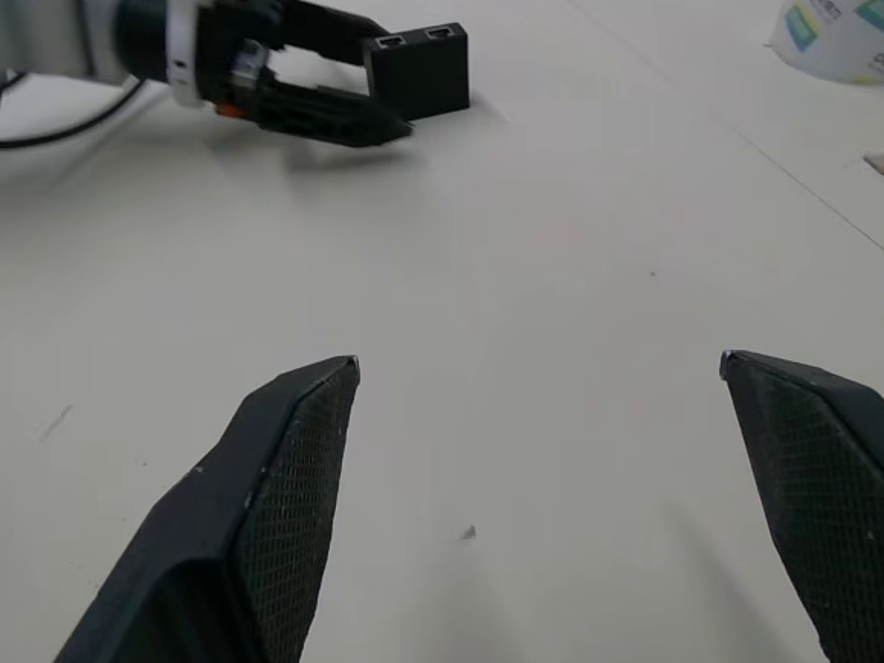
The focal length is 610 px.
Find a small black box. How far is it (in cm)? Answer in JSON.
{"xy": [416, 67], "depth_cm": 30.0}
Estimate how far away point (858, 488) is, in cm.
6.7
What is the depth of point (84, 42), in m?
0.26
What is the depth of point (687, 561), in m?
0.16
